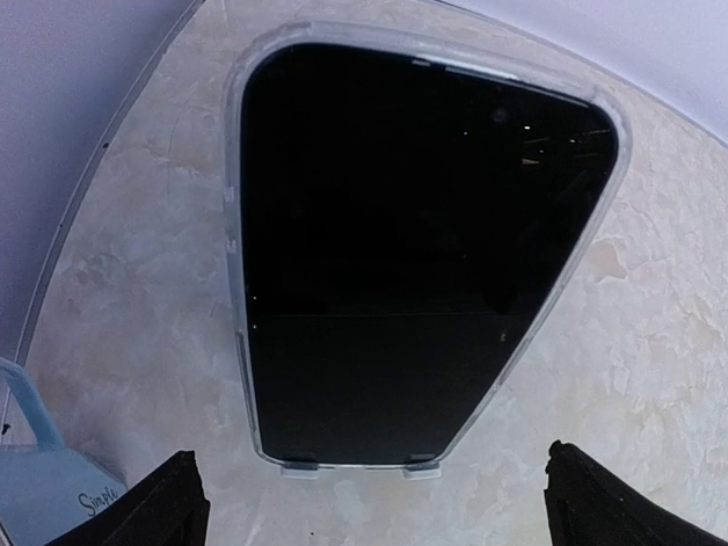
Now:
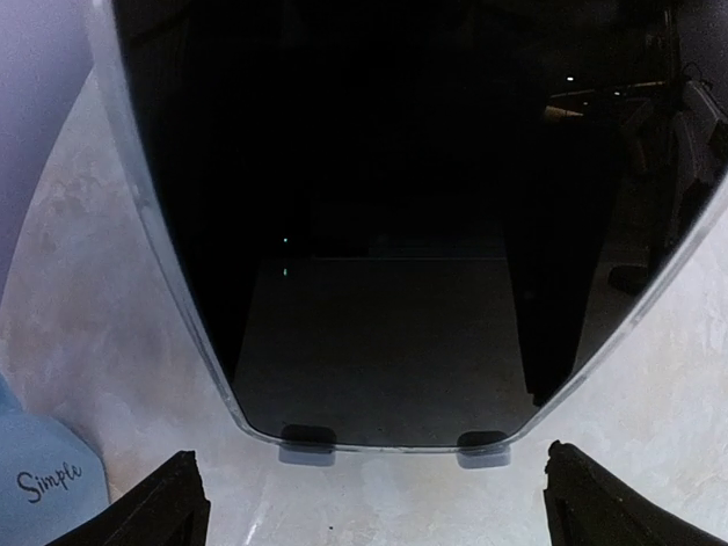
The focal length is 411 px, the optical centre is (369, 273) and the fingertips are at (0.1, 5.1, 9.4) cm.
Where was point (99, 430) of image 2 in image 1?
[122, 462]
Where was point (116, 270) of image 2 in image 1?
[137, 334]
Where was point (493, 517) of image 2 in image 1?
[436, 523]
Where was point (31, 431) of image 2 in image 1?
[79, 463]
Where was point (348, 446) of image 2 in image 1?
[327, 465]
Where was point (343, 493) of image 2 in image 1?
[321, 505]
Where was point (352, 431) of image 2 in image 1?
[332, 453]
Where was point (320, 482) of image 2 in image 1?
[303, 497]
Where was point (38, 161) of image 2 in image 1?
[57, 234]
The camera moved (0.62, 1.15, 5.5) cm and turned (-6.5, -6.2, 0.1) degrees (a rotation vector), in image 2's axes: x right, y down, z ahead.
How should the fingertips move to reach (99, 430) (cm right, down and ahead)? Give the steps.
In image 1: (122, 462)
Lens distortion: significant, but it mostly cancels in the depth
Without the rotation = (122, 462) rotated by (6.5, 6.2, -0.1) degrees = (188, 400)
Shift in x = 188 − 99 = 89 px
Pixels from centre = 188 − 369 = -181 px
Depth = (focal length × move right − pixels from centre × move ahead) ÷ shift = (411 × 0.62 − (-181) × 5.5) ÷ 89 = (254.82 − (-995.5)) ÷ 89 = 1250.32 ÷ 89 = 14.0 cm
Right of the camera ≈ -11.6 cm
Down from the camera ≈ 6.7 cm
From the fingertips = (right, down, depth) − fingertips = (-11.6, 6.7, 14.0) − (0.1, 5.1, 9.4) = (-11.7, 1.6, 4.6) cm
If I closed now, would that point be between the fingertips? no
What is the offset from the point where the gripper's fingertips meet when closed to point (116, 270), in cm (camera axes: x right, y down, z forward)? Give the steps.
In image 1: (137, 334)
Lens distortion: significant, but it mostly cancels in the depth
Without the rotation = (137, 334) rotated by (6.5, 6.2, -0.1) degrees = (194, 285)
Shift in x = 194 − 116 = 78 px
Pixels from centre = 194 − 369 = -175 px
Depth = (focal length × move right − pixels from centre × move ahead) ÷ shift = (411 × 0.62 − (-175) × 5.5) ÷ 78 = (254.82 − (-962.5)) ÷ 78 = 1217.32 ÷ 78 = 15.6 cm
Right of the camera ≈ -11.1 cm
Down from the camera ≈ -0.1 cm
From the fingertips = (right, down, depth) − fingertips = (-11.1, -0.1, 15.6) − (0.1, 5.1, 9.4) = (-11.2, -5.2, 6.2) cm
If I closed now, would that point be between the fingertips? no
